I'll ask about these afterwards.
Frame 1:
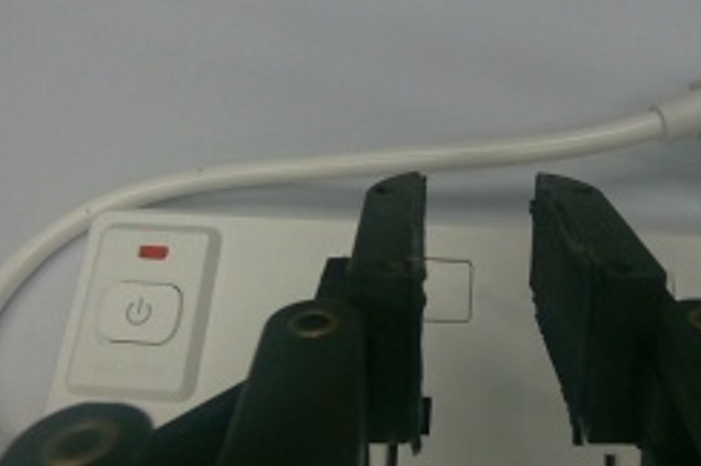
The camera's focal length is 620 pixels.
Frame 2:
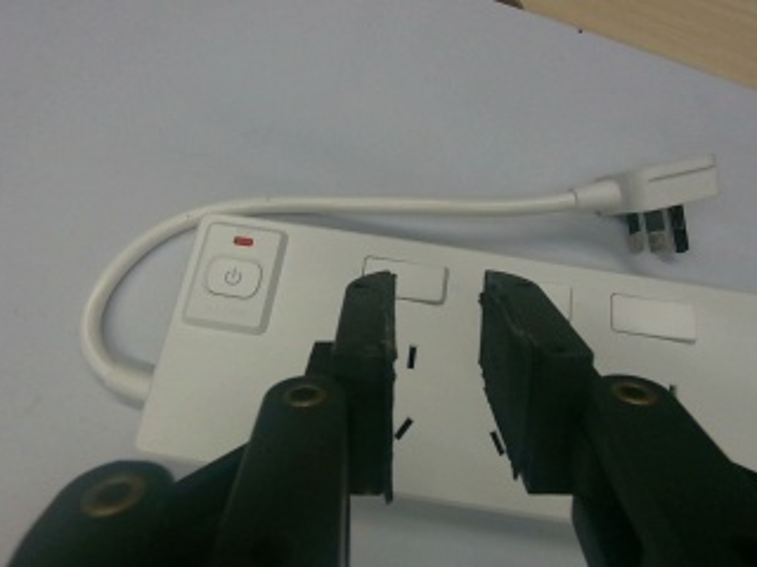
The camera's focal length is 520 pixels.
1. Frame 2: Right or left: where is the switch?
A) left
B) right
B
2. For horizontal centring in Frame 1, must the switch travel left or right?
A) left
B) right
B
